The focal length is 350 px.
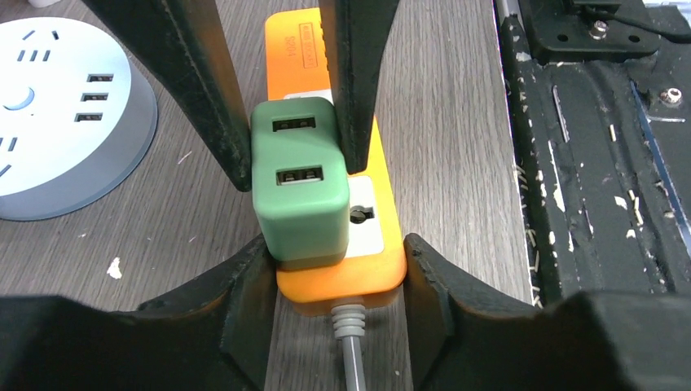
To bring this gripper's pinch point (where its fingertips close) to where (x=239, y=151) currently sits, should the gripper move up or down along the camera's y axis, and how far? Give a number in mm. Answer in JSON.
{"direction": "up", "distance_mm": 30}

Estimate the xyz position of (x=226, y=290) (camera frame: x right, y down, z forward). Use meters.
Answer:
(-0.028, 0.022, 0.083)

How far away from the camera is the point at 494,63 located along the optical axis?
213mm

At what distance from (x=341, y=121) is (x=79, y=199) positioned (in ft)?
0.506

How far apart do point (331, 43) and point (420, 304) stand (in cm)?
6.5

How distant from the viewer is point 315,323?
149 millimetres

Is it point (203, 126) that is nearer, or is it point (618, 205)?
point (203, 126)

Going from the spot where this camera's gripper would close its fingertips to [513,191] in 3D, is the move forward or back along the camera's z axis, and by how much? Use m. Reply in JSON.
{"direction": "forward", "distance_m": 0.025}

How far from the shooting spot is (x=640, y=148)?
0.181 meters

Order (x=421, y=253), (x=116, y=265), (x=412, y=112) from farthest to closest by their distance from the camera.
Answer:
(x=412, y=112) → (x=116, y=265) → (x=421, y=253)

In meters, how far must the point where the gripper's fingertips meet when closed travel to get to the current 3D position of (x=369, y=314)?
0.035

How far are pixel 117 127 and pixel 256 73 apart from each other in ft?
0.277

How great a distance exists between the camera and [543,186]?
0.571ft

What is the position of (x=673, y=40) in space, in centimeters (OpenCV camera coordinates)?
(19.5, -9.4, 20.7)

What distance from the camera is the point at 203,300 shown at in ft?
0.249

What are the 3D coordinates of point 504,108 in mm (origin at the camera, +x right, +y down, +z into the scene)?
(90, -50, 197)

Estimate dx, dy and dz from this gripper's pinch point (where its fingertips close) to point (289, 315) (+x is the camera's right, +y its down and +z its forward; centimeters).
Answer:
(-2.1, 3.3, 0.2)

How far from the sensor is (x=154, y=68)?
0.223ft

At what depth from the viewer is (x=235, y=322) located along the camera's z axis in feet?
0.210

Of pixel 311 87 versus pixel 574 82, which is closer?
pixel 311 87

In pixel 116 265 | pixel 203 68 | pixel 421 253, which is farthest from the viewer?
pixel 116 265

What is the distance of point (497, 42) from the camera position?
0.221 meters

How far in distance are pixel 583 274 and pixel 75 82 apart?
0.258m

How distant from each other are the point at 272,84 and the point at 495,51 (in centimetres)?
14.2

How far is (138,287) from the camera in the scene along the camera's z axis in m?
0.159

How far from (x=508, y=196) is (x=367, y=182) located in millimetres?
80

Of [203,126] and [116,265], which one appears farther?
[116,265]
